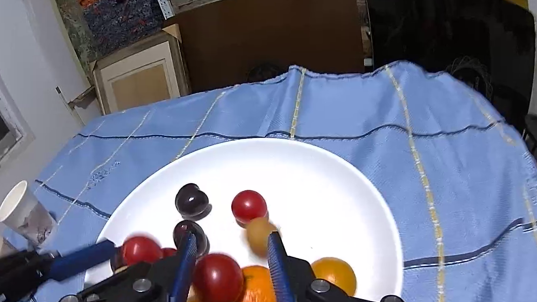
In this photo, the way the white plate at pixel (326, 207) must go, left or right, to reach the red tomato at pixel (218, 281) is left.
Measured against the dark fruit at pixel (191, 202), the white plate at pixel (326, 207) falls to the right in the image.
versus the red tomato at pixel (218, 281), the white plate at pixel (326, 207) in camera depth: farther
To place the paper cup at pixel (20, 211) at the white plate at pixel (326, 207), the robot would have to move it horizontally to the right in the image.
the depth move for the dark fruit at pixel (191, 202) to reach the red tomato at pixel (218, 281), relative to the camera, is closer
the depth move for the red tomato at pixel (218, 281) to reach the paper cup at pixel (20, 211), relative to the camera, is farther
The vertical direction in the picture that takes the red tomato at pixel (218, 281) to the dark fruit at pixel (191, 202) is up.
